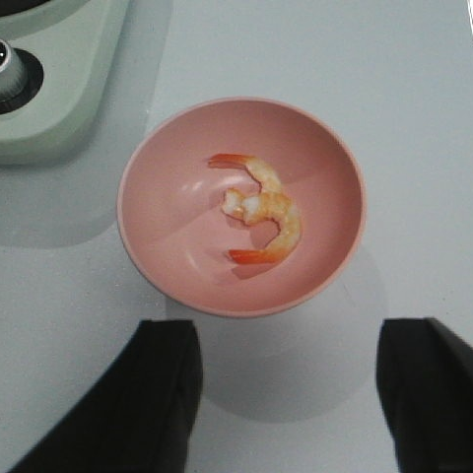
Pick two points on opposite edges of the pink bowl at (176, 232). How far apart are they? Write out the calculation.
True size ≈ 13.5 cm
Opposite edges: (117, 207), (365, 207)
Size in the image = 365 - 117 = 248 px
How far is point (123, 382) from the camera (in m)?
0.087
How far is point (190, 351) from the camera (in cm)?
10.1
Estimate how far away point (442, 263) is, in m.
0.321
